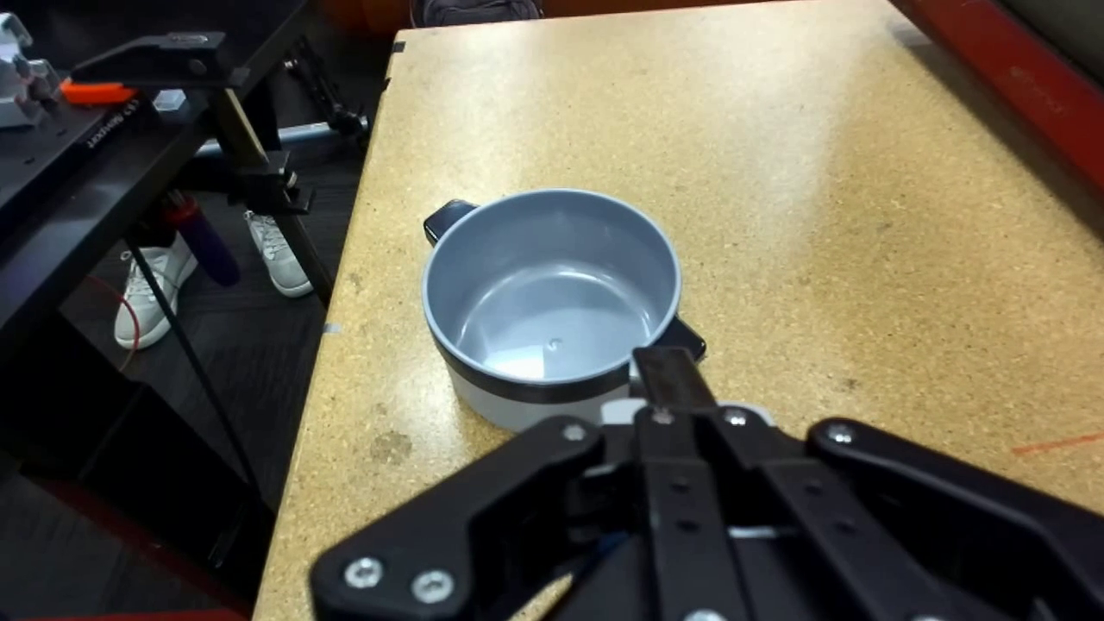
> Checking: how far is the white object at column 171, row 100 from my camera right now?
380 mm
